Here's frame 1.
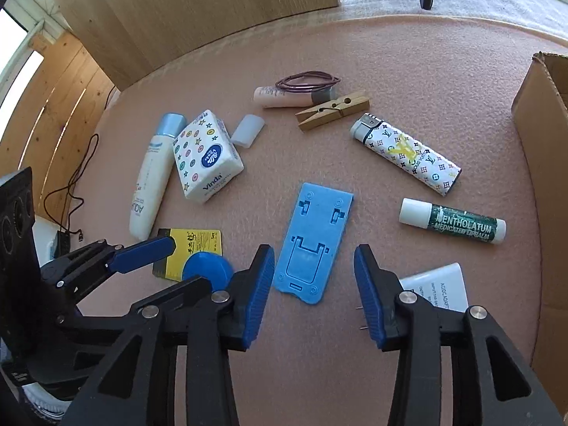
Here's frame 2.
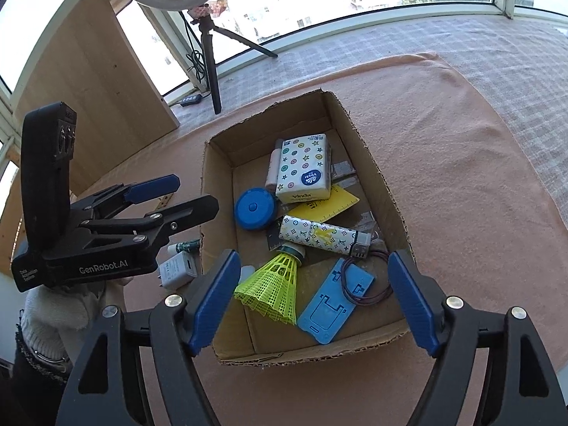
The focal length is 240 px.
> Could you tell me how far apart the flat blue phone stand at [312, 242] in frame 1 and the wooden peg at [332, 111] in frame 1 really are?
Estimated: 9.8 cm.
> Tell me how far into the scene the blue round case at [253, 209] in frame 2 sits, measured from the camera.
Estimated at 26.2 cm.
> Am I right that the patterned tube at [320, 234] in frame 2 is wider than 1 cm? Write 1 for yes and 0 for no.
1
